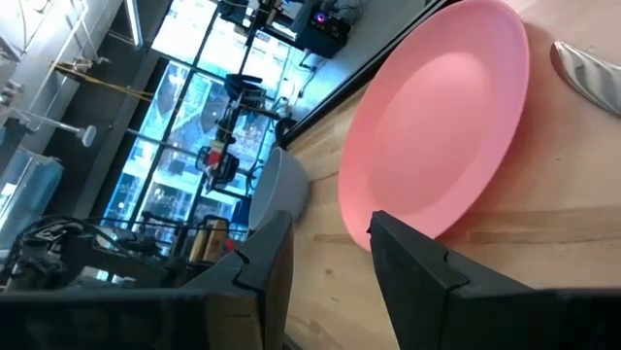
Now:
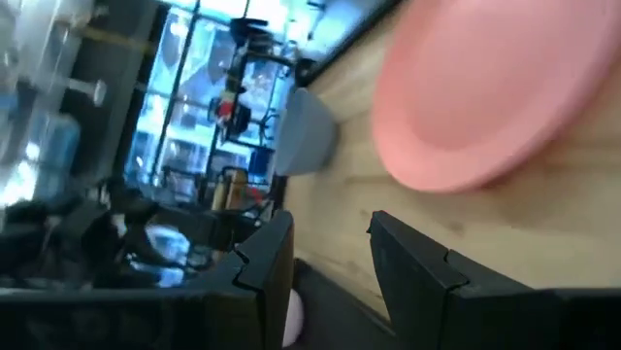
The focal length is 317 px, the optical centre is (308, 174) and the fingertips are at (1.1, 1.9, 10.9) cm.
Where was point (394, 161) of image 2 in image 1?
[353, 221]
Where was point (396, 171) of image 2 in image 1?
[354, 231]
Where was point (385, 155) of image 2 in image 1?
[346, 214]
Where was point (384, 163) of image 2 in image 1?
[345, 223]
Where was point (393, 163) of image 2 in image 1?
[352, 223]
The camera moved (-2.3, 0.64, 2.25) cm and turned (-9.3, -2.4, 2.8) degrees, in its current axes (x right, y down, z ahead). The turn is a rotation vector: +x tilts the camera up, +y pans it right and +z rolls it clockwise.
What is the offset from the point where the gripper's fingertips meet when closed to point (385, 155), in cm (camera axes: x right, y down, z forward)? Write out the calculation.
In image 1: (346, 214)
Lens distortion: small
Corrected for the turn = (346, 214) rotated by (9.3, 2.4, -2.8) degrees = (360, 160)
Shift in x = 360 - 385 = -25 px
Pixels from centre = 360 - 308 = 52 px
Depth = (focal length * move right - pixels from centre * move ahead) / shift = (317 * (-2.3) - 52 * 2.25) / (-25) = (-729.1 - 117) / (-25) = -846.1 / (-25) = 33.8 cm
Right of the camera = (x - centre x) * depth / focal length = (385 - 308) * 33.8 / 317 = 8.2 cm
Down from the camera = (y - centre y) * depth / focal length = (155 - 174) * 33.8 / 317 = -2.0 cm
Offset = (right, down, depth) - fingertips = (8.2, -2.0, 33.8) - (1.1, 1.9, 10.9) = (7.1, -3.9, 22.9) cm
Between the fingers? no
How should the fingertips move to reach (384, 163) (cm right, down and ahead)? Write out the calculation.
In image 1: (345, 223)
Lens distortion: small
Corrected for the turn = (345, 223) rotated by (9.3, 2.4, -2.8) degrees = (359, 169)
Shift in x = 359 - 384 = -25 px
Pixels from centre = 359 - 308 = 51 px
Depth = (focal length * move right - pixels from centre * move ahead) / shift = (317 * (-2.3) - 51 * 2.25) / (-25) = (-729.1 - 114.75) / (-25) = -843.85 / (-25) = 33.8 cm
Right of the camera = (x - centre x) * depth / focal length = (384 - 308) * 33.8 / 317 = 8.1 cm
Down from the camera = (y - centre y) * depth / focal length = (163 - 174) * 33.8 / 317 = -1.2 cm
Offset = (right, down, depth) - fingertips = (8.1, -1.2, 33.8) - (1.1, 1.9, 10.9) = (7.0, -3.1, 22.9) cm
Between the fingers? no
